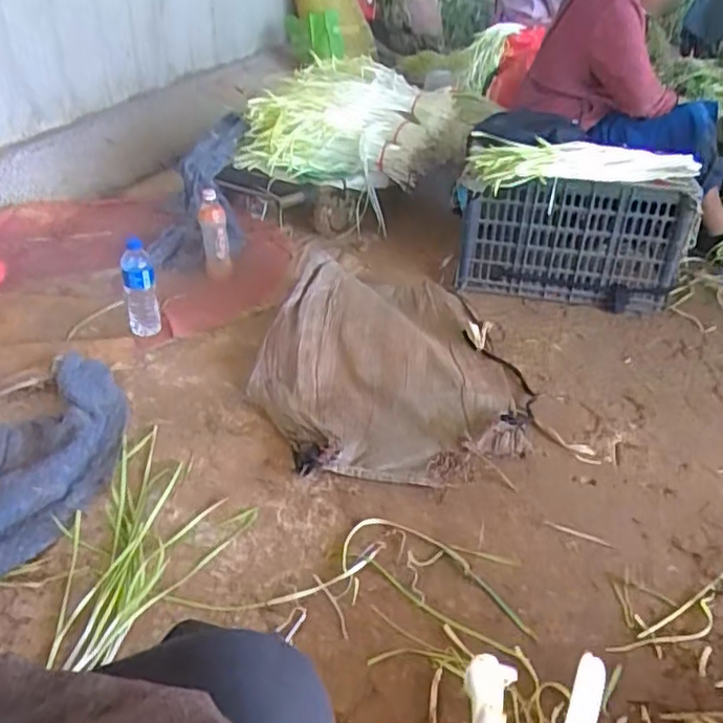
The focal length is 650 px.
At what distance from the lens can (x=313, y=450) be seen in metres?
1.115

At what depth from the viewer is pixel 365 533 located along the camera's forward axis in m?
0.964

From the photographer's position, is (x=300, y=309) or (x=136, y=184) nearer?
(x=300, y=309)

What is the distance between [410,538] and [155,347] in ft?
2.349

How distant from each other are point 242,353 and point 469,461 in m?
0.539

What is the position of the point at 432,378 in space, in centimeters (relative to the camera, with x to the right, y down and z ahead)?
(13.7, 3.3, 126.5)

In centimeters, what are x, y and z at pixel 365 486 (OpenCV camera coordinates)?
(0.6, 20.0, 104.6)

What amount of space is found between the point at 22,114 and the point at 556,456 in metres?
2.035

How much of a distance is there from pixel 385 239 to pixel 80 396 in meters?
1.063

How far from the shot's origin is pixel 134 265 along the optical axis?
1354 millimetres

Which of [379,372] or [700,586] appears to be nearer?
[700,586]

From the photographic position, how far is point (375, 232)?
2.003 metres

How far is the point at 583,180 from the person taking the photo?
4.910 ft

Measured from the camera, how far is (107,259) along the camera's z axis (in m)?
1.751

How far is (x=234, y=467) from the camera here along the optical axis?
1.071m

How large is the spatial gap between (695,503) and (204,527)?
2.504 feet

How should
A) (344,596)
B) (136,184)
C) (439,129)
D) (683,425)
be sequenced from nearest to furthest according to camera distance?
(344,596) < (683,425) < (439,129) < (136,184)

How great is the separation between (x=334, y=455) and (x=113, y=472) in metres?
0.360

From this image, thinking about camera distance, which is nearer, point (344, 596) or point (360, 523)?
point (344, 596)

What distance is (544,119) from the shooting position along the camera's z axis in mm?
1744

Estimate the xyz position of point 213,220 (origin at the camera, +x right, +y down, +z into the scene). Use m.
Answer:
(-0.366, -0.348, 1.616)

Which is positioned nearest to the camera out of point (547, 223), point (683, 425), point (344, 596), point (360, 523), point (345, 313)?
point (344, 596)

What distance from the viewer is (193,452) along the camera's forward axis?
110.9cm
